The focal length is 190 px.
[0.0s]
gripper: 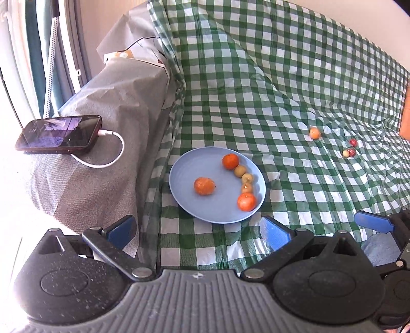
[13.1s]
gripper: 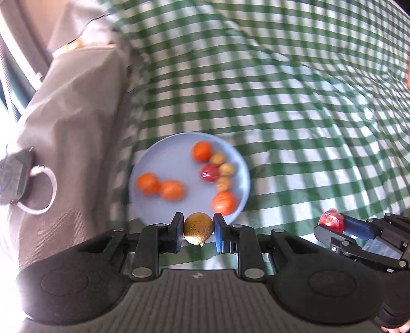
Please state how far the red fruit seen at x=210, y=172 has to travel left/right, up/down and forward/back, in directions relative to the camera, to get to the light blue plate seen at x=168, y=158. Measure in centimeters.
Left by 7.4 centimetres, then up by 2.5 centimetres, then forward by 3.4 centimetres.
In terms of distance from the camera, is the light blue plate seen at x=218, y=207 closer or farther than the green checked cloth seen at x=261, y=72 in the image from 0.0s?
Closer.
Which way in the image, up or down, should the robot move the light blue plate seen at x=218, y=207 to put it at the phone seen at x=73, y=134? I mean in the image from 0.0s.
Up.
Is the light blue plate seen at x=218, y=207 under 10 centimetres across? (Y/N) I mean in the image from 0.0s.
N.
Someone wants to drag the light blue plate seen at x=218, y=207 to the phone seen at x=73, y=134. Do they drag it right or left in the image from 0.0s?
Left.
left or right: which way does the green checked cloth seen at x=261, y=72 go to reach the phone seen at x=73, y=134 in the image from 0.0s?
Left.
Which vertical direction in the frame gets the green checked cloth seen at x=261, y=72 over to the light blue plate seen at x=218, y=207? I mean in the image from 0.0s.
Down.
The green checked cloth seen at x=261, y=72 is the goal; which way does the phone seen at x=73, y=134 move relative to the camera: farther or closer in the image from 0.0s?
Farther.
